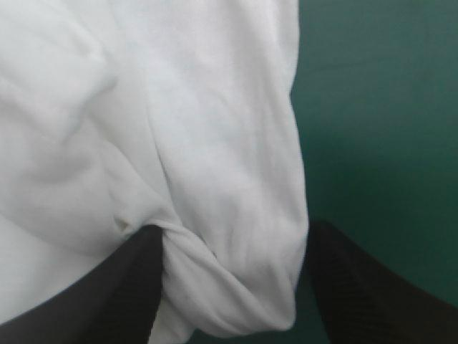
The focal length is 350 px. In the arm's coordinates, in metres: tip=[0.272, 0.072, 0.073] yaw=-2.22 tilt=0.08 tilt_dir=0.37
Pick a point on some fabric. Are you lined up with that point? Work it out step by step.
Fabric: at (147, 114)
Where the gripper would land: (232, 248)
Offset right in the image: about -0.026 m
Offset up in the image: about 0.046 m
Image right, in the arm's axes = (cos(yaw), sin(yaw)) = (cos(-2.22), sin(-2.22)) = (-0.605, -0.797)
Image up, in the arm's axes = (-sin(yaw), cos(yaw)) = (0.797, -0.605)
Move = offset right * image right + offset up * image up = -0.026 * (-0.605, -0.797) + 0.046 * (0.797, -0.605) = (0.052, -0.007) m
Target = tip + move = (0.272, 0.072) + (0.052, -0.007) = (0.324, 0.065) m
Distance to move = sqrt(0.052^2 + (-0.007)^2) = 0.052 m
Lined up (within 0.02 m)? 0.052 >= 0.02, so no
